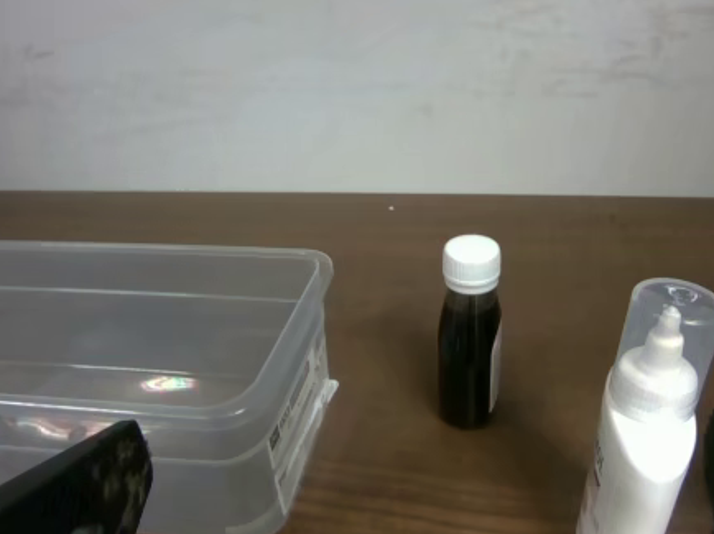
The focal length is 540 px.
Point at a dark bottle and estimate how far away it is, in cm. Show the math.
Pixel: (469, 321)
Endpoints: (440, 331), (500, 331)
Size in pixels = 500 - 440 = 60 px
True size ≈ 3.3 cm
Distance = focal length · true size / size in pixels = 540 · 3.3 / 60 = 29.7 cm
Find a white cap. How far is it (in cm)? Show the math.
Pixel: (472, 250)
Endpoints: (471, 235), (471, 293)
Size in pixels = 293 - 235 = 58 px
True size ≈ 3.1 cm
Distance = focal length · true size / size in pixels = 540 · 3.1 / 58 = 28.9 cm
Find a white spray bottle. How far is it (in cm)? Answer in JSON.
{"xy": [675, 321], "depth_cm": 17.4}
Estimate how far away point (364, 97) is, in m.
0.59
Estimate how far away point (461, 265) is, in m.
0.27
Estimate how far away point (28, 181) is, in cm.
70.8
